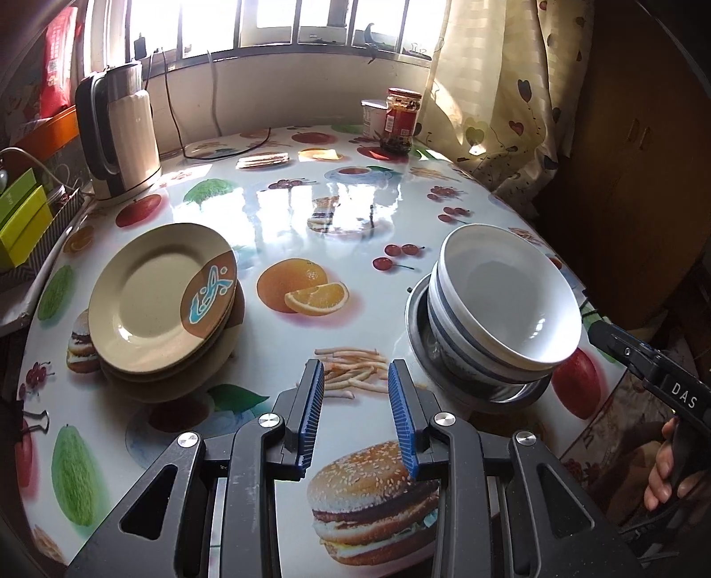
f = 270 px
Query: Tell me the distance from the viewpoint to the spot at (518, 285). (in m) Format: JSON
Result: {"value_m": 0.178}
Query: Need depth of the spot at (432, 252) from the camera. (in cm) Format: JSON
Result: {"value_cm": 29.4}
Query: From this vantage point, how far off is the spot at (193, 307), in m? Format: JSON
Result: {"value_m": 0.184}
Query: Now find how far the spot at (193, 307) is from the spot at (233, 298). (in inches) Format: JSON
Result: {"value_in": 1.3}
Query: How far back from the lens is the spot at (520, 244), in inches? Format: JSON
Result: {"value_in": 7.0}
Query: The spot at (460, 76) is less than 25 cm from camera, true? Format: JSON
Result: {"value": false}
